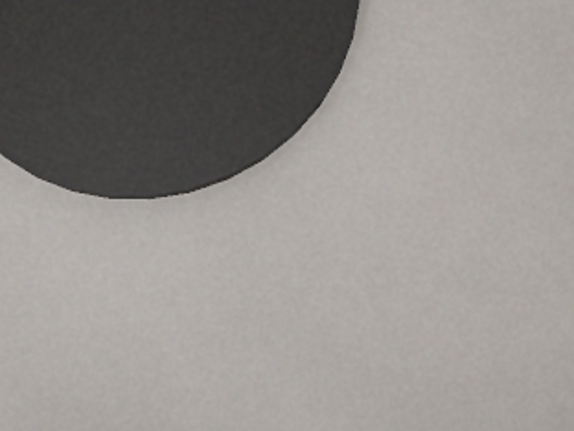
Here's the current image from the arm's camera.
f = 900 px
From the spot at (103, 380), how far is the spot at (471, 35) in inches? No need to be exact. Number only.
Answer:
4
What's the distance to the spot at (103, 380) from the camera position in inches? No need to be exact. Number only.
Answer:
8
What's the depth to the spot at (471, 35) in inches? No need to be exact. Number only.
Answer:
8
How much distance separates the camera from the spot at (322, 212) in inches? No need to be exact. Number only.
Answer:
8
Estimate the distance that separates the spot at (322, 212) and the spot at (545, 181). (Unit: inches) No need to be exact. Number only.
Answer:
2
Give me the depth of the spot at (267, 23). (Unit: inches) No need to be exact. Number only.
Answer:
8
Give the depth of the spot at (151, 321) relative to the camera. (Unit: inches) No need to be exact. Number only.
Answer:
8
